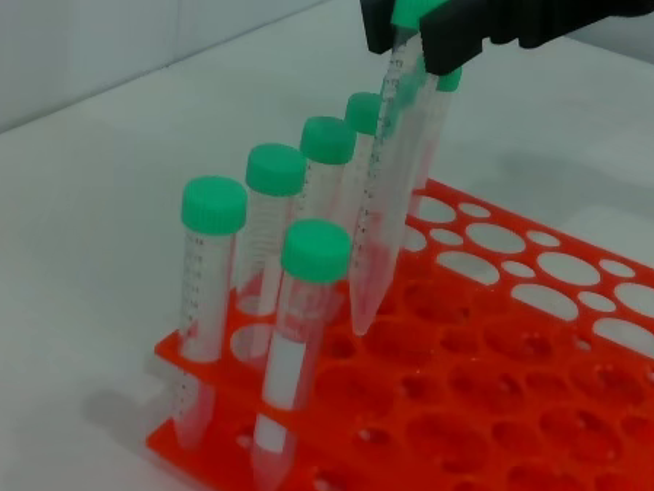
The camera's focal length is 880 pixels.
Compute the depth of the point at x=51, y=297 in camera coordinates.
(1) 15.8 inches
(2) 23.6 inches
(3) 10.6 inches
1
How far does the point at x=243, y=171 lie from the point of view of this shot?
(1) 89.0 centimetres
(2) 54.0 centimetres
2
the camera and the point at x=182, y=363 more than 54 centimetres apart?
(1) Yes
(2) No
2
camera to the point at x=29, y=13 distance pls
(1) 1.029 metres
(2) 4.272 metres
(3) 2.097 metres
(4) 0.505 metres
4
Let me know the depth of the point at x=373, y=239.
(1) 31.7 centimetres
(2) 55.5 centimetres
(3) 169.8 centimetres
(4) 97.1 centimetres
1
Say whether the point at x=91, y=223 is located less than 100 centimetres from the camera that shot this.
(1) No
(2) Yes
2
